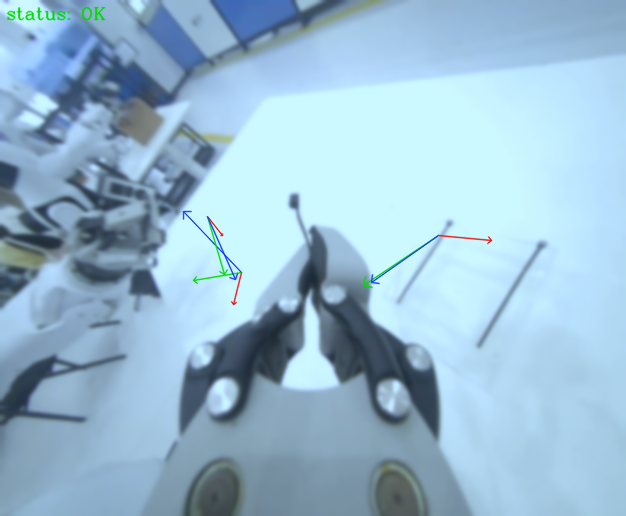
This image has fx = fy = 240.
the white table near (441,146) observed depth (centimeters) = 28.6
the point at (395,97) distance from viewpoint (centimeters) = 36.8
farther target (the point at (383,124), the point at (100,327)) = point at (100,327)
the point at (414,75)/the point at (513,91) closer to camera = point at (513,91)
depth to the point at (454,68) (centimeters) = 116.8
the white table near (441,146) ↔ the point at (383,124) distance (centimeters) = 10.9
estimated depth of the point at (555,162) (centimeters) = 21.5
